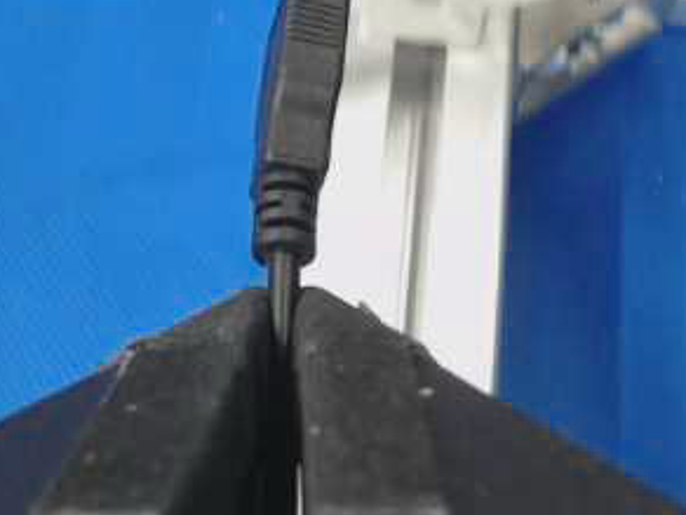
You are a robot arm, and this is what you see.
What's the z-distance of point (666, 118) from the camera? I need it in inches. Around 10.5 inches.
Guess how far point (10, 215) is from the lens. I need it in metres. Roughly 0.261 metres from the viewpoint.
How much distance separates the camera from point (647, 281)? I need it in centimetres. About 25.3 centimetres from the camera.
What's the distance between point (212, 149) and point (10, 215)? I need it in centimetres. roughly 3.7 centimetres
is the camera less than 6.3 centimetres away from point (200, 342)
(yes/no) No.
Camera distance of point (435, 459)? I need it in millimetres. That's 96 millimetres.
